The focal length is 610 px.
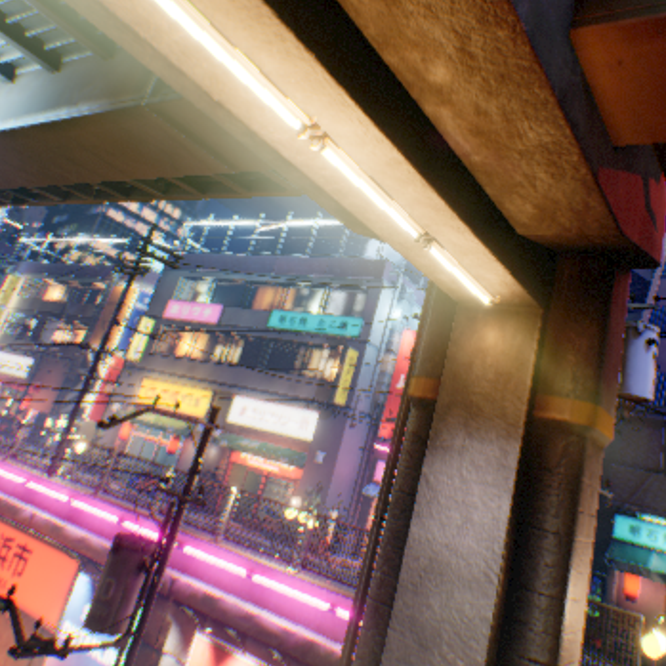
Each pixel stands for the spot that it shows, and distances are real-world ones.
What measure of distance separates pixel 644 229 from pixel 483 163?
11.7 feet

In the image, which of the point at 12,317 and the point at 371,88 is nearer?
the point at 371,88

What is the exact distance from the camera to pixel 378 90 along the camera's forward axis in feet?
18.1

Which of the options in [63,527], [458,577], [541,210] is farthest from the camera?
[63,527]

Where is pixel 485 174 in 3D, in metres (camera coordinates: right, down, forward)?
(1.88, -1.94, 7.06)

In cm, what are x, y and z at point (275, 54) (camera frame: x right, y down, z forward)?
(-47, -235, 492)

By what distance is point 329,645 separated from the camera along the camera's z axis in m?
12.8

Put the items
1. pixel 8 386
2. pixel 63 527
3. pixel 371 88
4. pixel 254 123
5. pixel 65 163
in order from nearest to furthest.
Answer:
1. pixel 371 88
2. pixel 254 123
3. pixel 65 163
4. pixel 63 527
5. pixel 8 386

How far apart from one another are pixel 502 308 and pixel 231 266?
2708cm

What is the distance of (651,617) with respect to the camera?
1952 centimetres

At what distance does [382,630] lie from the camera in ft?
32.6

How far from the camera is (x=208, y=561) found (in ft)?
51.8

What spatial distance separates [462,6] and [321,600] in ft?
40.2

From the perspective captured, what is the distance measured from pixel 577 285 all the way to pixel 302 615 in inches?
355

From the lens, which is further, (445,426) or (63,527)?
(63,527)

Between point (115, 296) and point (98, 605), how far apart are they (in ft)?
114

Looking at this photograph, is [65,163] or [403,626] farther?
[65,163]

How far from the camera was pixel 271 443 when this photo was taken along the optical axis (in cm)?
2967

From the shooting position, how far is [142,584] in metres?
13.5

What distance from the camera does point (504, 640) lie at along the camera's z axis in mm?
8850

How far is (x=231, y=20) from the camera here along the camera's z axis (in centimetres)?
465

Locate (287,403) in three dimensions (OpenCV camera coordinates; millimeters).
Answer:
(-1913, 3051, 29910)

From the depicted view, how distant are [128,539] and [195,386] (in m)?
21.6
